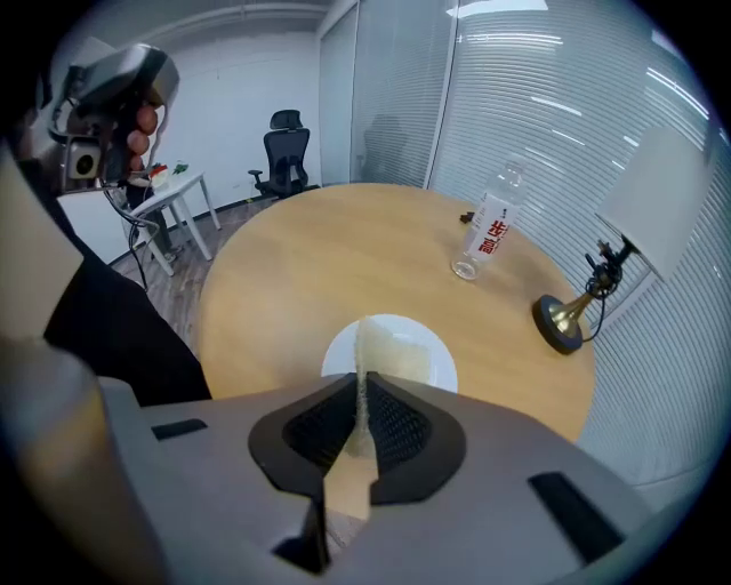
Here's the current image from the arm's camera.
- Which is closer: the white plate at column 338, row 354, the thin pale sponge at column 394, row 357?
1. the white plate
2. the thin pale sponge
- 2.
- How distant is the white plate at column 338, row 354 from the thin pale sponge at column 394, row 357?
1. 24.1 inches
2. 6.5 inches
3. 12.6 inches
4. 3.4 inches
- 4.
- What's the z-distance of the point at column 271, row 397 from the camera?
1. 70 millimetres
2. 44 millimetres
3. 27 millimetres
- 1.
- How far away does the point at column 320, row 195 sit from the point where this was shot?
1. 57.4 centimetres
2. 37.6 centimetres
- 1.
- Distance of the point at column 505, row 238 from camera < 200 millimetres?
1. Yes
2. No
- 2.
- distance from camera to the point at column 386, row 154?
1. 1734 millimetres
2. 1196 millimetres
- 2.
